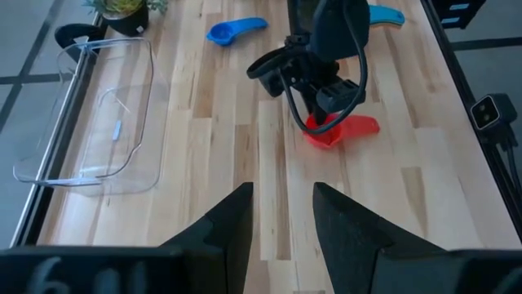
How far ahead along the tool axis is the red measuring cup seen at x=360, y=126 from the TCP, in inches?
about 13.0 inches
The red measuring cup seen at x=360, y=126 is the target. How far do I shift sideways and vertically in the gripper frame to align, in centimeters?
right 15.0 centimeters, then down 5.8 centimeters
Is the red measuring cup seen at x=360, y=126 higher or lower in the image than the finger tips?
higher
